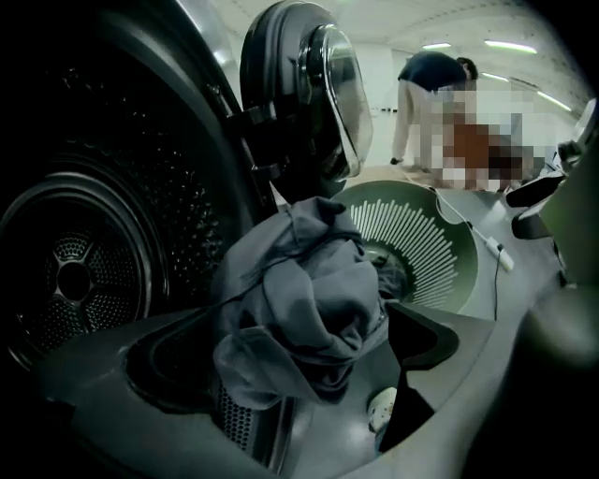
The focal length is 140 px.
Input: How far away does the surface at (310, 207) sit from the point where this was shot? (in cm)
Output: ~16.0 cm.
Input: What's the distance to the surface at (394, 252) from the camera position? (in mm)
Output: ~453 mm.
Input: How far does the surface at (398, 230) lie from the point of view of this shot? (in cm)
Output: ~39.8 cm.
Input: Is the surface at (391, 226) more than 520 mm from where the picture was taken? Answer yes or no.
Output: No.
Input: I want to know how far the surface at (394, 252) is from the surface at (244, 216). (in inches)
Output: ~19.3 in.
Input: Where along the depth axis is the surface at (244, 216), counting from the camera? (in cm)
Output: ~17.6 cm.
